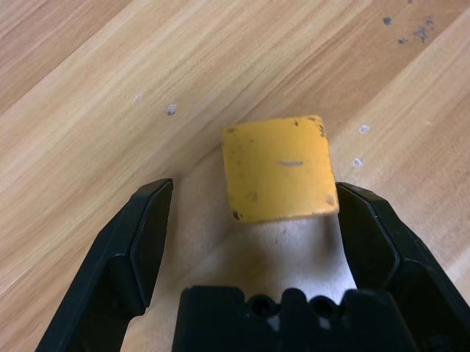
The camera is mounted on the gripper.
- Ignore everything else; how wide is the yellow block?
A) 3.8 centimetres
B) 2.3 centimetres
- A
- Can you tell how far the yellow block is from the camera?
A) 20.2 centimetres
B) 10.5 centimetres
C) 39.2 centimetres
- B
